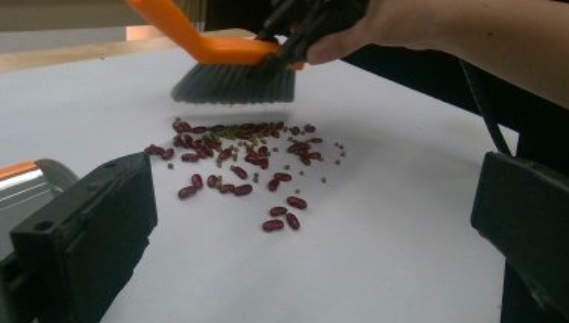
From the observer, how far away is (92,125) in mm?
297

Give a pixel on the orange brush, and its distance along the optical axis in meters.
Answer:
[220, 61], 0.292 meters

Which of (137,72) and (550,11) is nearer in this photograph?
(550,11)

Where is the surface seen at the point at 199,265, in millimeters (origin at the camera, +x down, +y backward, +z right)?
(66, -204, -54)

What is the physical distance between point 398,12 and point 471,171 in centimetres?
21.8

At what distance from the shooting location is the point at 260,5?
1.292 metres

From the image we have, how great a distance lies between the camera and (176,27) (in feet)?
0.812

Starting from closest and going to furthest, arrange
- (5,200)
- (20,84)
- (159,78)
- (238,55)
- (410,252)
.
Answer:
(5,200), (410,252), (238,55), (20,84), (159,78)

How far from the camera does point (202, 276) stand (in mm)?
199

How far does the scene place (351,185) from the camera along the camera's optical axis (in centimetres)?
30.9

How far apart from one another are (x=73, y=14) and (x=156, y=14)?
58.48 inches

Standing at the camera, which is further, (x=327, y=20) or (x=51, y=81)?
(x=51, y=81)

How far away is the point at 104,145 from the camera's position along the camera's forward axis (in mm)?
278

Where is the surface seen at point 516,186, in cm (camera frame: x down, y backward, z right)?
(0.6, -7.8, 5.6)

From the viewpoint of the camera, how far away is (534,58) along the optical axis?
270 millimetres

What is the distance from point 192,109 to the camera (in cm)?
36.1

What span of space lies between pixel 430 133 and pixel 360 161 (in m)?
0.162

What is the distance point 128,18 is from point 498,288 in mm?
1780
